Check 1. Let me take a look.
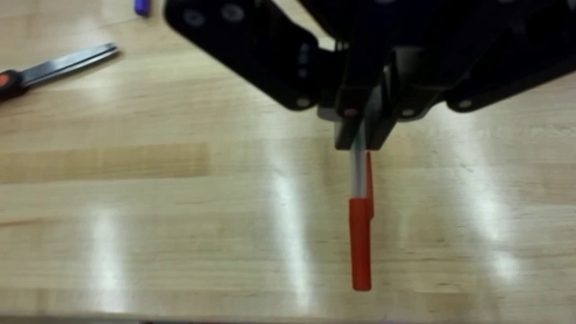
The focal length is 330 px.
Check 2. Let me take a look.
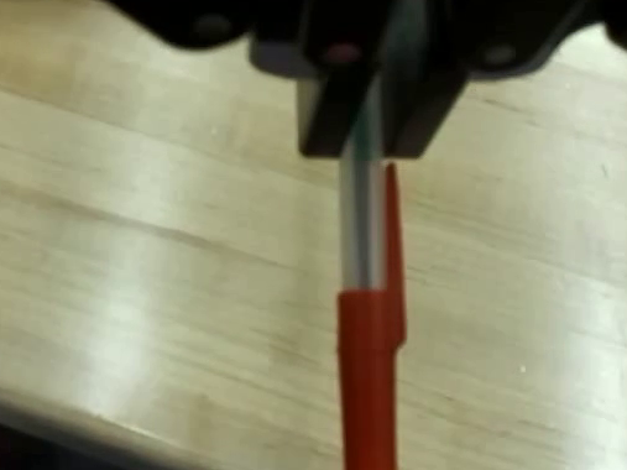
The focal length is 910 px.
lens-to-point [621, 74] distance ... 12.1 in.
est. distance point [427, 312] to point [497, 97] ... 3.0 in.
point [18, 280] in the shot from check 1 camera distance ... 9.8 in.
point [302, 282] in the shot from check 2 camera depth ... 10.4 in.
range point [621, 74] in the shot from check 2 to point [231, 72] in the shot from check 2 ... 4.9 in.
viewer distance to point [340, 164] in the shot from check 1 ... 9.3 in.
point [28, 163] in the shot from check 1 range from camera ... 10.7 in.
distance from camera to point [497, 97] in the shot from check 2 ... 11.8 in.
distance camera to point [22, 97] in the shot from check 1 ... 11.2 in.
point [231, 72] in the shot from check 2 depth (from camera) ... 11.3 in.
